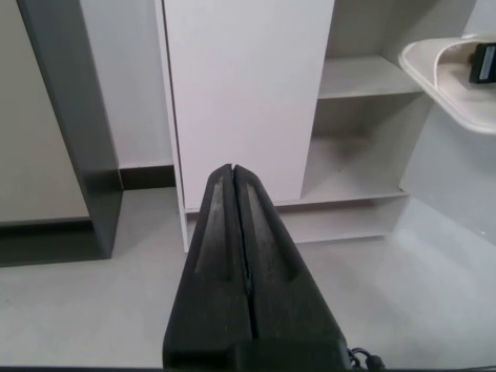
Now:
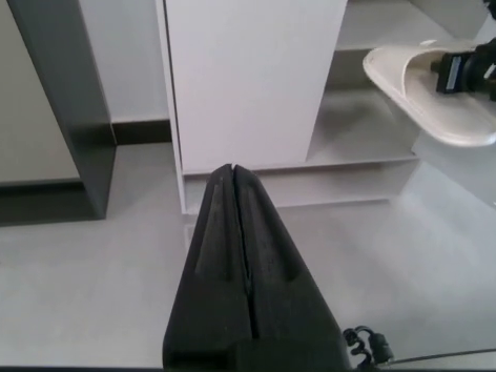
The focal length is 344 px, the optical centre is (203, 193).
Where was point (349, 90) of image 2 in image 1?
[334, 136]
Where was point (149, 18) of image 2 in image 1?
[155, 75]
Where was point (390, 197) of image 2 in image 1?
[385, 233]
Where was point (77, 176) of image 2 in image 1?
[86, 214]
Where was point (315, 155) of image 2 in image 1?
[310, 192]
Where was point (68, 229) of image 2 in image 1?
[76, 268]
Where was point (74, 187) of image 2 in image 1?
[82, 228]
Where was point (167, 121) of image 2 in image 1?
[170, 164]
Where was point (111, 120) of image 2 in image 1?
[119, 166]
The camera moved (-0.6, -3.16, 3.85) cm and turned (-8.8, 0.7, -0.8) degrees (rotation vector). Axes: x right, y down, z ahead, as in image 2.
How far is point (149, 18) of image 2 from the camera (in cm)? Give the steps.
Match in image 1: (155, 75)
Lens distortion: small
Without the rotation = (155, 75) rotated by (8.8, -0.7, 0.8) degrees = (149, 11)
Disparity in y = 11 - 18 = -7 px, too small to triangulate
Estimated depth ≈ 65.7 cm
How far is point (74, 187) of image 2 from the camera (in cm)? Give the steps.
Match in image 1: (82, 228)
Lens distortion: small
Without the rotation = (82, 228) rotated by (8.8, -0.7, 0.8) degrees = (78, 173)
Disparity in y = 173 - 187 = -14 px
Pixels from centre = 173 - 193 = -20 px
Depth = (focal length × move down - pixels from centre × move ahead) / disparity = (344 × (-3.16) - (-20) × 3.85) / (-14) = (-1087.04 - (-77)) / (-14) = -1010.04 / (-14) = 72.1 cm
